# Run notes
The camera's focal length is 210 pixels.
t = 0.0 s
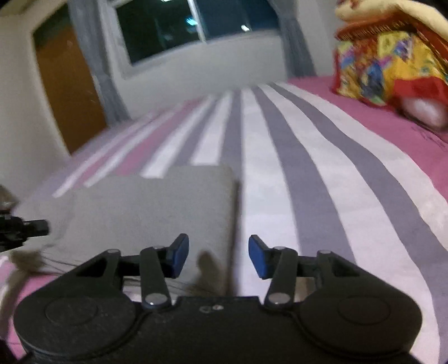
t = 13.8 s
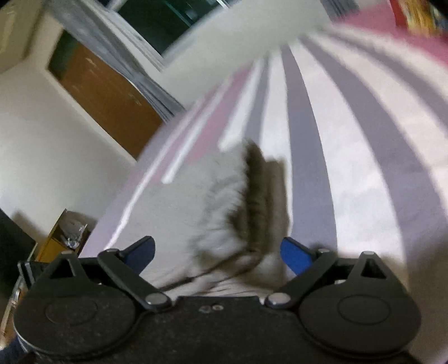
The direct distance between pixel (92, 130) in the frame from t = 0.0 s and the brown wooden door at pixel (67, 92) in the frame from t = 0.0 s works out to 615mm.
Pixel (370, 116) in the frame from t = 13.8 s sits 201mm from the camera.
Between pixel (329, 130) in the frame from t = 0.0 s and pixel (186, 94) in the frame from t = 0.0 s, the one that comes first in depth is pixel (329, 130) in the frame from t = 0.0 s.
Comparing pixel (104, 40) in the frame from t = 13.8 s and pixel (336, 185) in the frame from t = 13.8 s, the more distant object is pixel (104, 40) in the frame from t = 13.8 s.
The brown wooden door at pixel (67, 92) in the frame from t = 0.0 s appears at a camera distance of 1765mm.
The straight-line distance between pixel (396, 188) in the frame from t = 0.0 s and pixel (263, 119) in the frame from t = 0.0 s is 378mm.
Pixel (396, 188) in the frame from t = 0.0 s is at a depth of 188mm.
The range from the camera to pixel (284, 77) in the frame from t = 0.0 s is 1719mm.
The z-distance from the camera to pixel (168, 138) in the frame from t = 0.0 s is 587mm.
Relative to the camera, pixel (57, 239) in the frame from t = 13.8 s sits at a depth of 1432mm.
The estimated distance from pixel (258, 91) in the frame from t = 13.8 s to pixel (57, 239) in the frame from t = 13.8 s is 1944mm.
